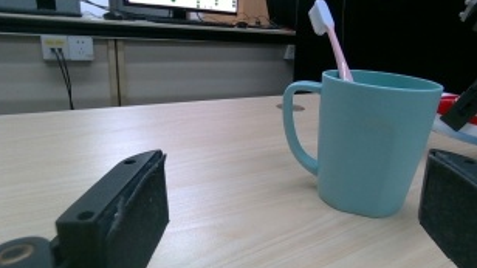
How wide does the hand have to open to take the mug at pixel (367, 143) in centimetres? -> roughly 10.9 cm
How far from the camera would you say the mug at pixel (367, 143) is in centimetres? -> I'd say 23.3 cm.
